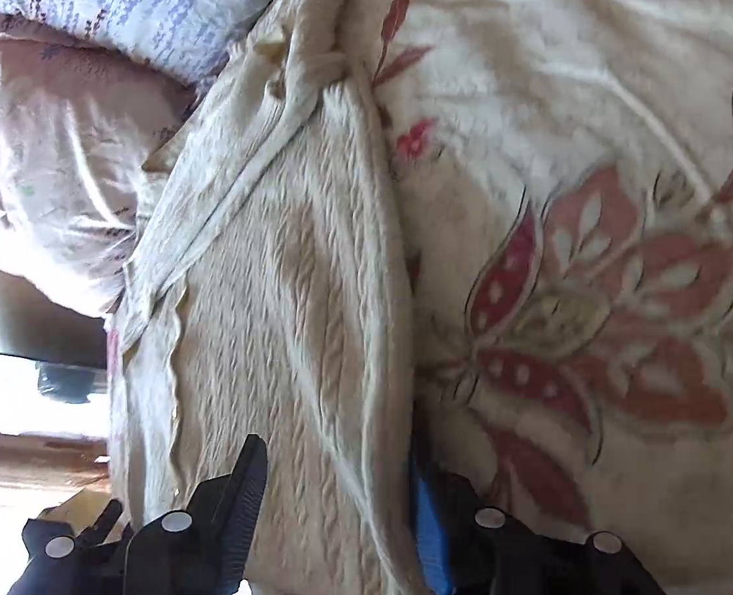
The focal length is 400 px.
Q: Between point (650, 288) and point (321, 365), what's closest to the camera? Reply in plain English.
A: Point (650, 288) is the nearer one.
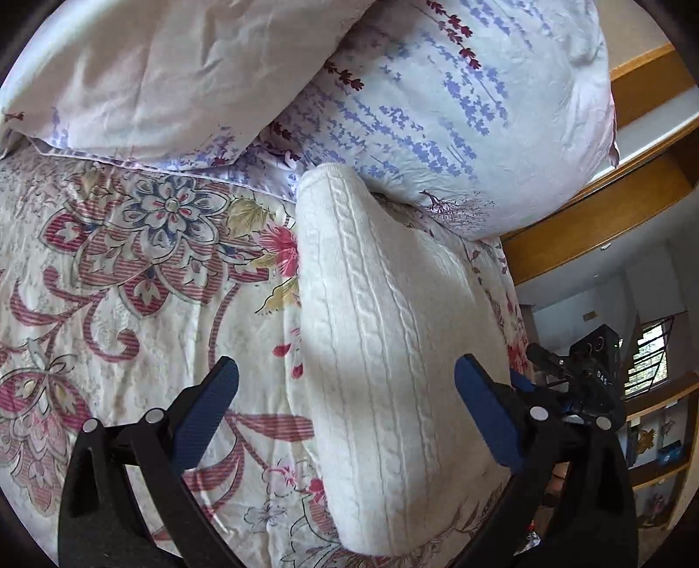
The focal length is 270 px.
Q: Between point (539, 134) and point (305, 70), what's closest to the camera? Reply in plain English.
A: Point (305, 70) is the nearer one.
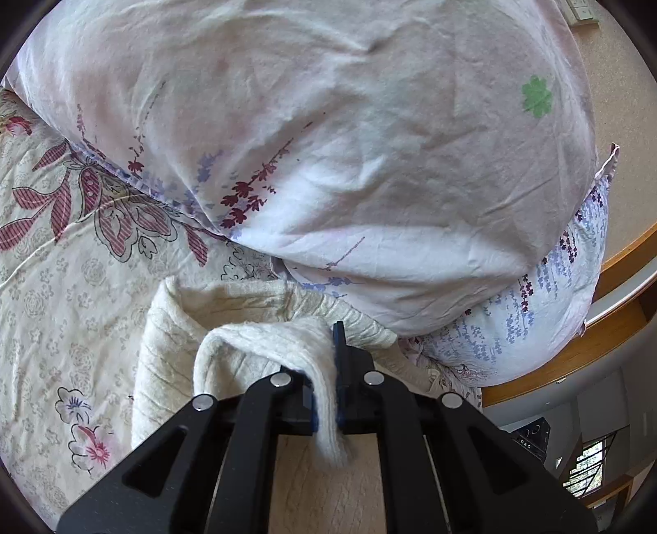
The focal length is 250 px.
Q: Between point (358, 411) and point (455, 168), what's closest to the camera? Reply in plain English.
A: Point (358, 411) is the nearer one.
